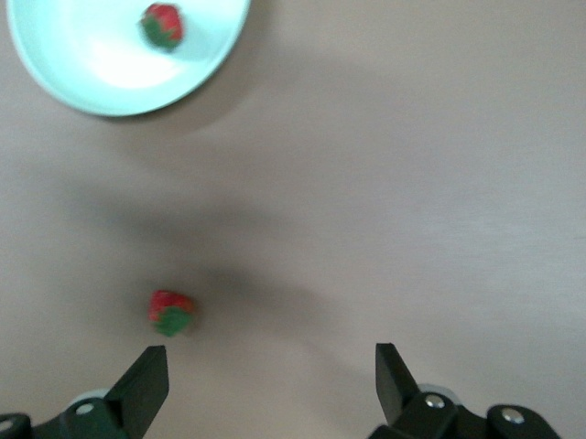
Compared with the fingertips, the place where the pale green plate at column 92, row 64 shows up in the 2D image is higher.
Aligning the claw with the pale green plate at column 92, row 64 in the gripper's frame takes 15.5 centimeters to the left and 17.3 centimeters up.
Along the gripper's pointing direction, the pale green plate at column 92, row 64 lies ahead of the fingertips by 14.8 centimeters.
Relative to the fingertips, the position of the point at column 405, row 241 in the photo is higher.
